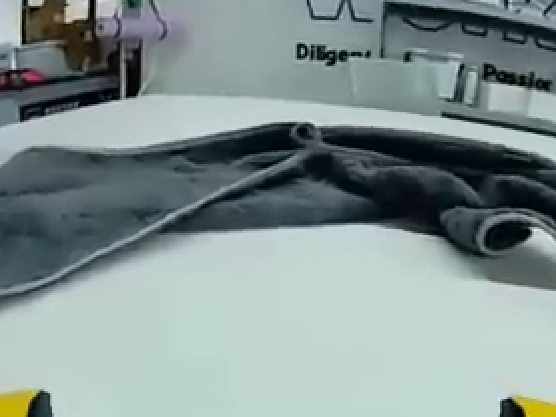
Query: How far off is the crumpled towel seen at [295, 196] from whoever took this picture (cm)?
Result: 35.6 cm
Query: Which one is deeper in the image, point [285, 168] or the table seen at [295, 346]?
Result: Point [285, 168]
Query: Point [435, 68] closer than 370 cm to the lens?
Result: Yes
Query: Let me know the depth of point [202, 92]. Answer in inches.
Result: 115.2 in
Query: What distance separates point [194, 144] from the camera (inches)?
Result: 18.2 in
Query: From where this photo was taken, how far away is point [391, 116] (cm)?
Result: 102.4 cm
